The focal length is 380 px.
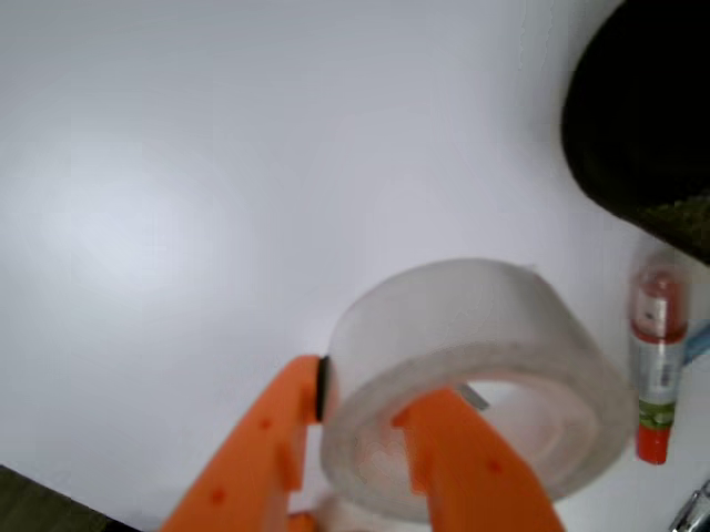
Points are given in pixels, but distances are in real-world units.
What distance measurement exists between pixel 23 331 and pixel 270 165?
0.150 metres

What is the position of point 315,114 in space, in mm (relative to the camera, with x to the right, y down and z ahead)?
(-19, -59, 140)

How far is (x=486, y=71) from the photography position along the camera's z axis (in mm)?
134

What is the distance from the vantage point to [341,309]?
18.1 centimetres

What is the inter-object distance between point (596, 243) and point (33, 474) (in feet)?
1.120

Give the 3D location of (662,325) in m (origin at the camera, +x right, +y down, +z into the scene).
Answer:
(0.133, 0.024, 0.171)

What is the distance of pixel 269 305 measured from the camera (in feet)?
0.587

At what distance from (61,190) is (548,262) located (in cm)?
20.8

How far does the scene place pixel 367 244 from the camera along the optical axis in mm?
166

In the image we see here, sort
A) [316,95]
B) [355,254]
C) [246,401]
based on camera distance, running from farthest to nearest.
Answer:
[246,401] → [355,254] → [316,95]

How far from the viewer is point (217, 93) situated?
136 mm

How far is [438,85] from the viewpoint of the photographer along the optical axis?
0.445 feet

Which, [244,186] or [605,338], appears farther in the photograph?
[605,338]

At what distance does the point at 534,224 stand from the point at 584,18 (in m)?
0.075

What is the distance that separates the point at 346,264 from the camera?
0.170 m

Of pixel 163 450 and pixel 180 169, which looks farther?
pixel 163 450

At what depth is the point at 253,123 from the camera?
0.463 ft

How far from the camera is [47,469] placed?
0.225 m

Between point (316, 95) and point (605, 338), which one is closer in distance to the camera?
point (316, 95)

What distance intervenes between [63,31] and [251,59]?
6.2cm

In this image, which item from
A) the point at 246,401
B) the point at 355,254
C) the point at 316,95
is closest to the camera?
the point at 316,95

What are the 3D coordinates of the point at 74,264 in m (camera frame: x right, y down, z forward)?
(-0.128, -0.004, 0.166)

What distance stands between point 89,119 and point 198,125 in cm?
3.9
